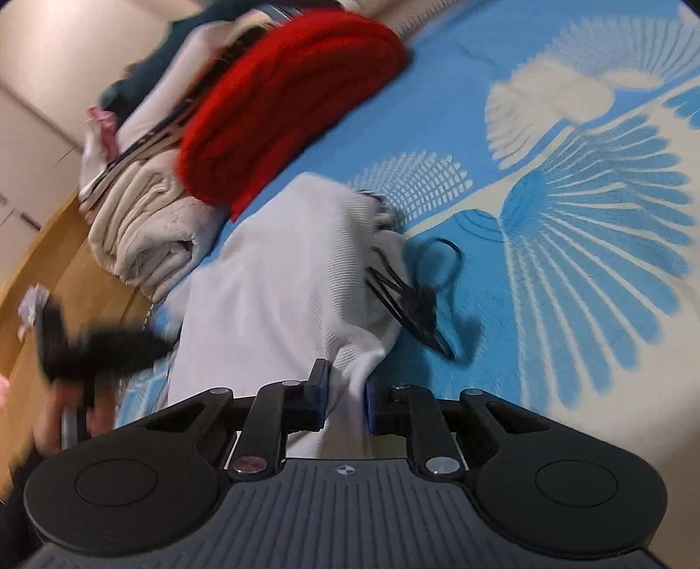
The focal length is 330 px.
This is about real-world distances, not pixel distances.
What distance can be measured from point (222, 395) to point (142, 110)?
3.292 feet

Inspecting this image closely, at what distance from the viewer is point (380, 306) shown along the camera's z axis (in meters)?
0.152

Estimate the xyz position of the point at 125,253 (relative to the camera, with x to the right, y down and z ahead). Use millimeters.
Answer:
(-754, -137, 898)

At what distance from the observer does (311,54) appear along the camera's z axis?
46.4 centimetres

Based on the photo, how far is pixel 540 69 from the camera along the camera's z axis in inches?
6.88

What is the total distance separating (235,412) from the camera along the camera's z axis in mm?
83

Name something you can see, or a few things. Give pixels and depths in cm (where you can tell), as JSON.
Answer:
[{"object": "black drawstring", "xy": [419, 301]}, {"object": "red knit", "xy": [280, 122], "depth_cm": 58.6}, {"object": "garment", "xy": [280, 280]}]

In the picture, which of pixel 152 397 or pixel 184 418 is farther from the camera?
pixel 152 397

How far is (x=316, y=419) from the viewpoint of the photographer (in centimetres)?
8.8

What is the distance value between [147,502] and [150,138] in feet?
3.274

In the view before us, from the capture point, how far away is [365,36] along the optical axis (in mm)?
454

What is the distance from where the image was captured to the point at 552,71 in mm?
163

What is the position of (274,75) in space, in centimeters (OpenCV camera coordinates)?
(-14.3, -40.6, 49.9)

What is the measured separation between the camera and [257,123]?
0.585m

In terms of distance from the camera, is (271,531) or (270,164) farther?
(270,164)

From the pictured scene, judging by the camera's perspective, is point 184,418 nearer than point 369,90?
Yes

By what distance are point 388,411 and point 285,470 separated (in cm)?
4.0

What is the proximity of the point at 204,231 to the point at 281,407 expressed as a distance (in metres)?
0.863
